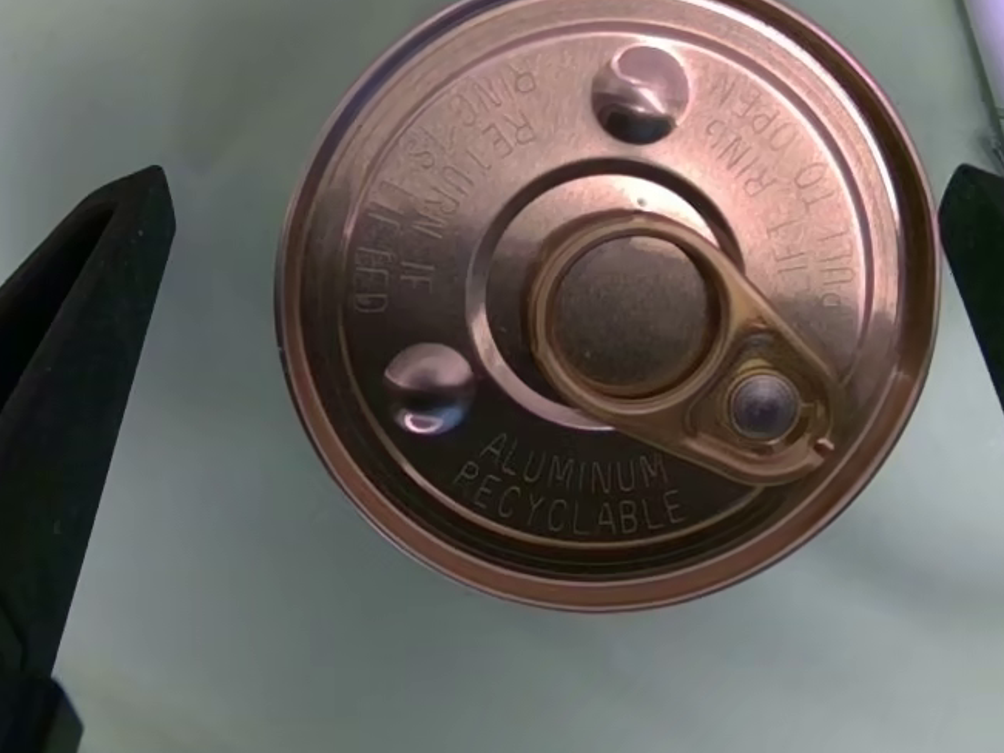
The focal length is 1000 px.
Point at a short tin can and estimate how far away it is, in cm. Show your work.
Location: (609, 284)
Edge pixels: (278, 287), (936, 287)
Apparent span = 936 - 278 = 658 px
Actual span ~ 7.1 cm
Distance from the camera = focal length * actual span / apparent span = 1000 * 7.1 / 658 = 10.8 cm
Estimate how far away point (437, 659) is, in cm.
14.6
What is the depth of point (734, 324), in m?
0.104
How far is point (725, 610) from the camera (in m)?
0.147
